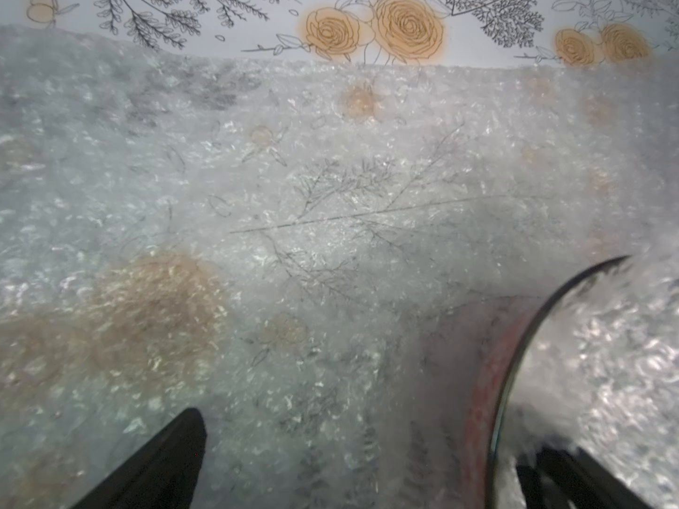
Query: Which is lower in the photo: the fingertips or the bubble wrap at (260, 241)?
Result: The fingertips.
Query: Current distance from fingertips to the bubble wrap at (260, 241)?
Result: 68 mm.
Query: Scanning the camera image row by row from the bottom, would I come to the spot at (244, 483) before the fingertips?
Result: Yes.
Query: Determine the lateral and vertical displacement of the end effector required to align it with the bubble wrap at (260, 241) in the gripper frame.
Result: Left 37 mm, up 32 mm.
